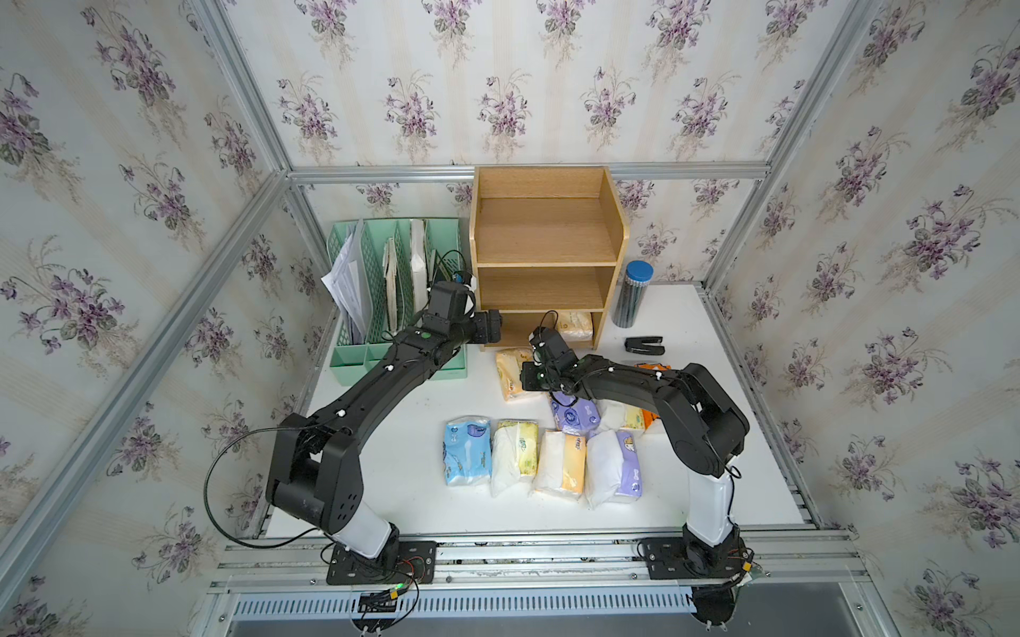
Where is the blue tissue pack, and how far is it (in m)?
(466, 435), 0.861 m
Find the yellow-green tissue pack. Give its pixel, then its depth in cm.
(513, 440), 84.8 cm
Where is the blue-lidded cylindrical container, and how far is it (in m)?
(638, 274), 0.990 m
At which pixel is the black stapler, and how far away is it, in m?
(644, 344), 1.064 m
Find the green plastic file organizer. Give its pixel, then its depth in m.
(384, 272), 0.961 m
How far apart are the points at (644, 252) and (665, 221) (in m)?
0.119
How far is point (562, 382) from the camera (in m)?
0.729
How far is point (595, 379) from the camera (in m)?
0.669
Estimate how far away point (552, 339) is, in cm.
76.7
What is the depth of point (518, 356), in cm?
101.9
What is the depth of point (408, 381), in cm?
56.0
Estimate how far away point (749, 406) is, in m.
0.980
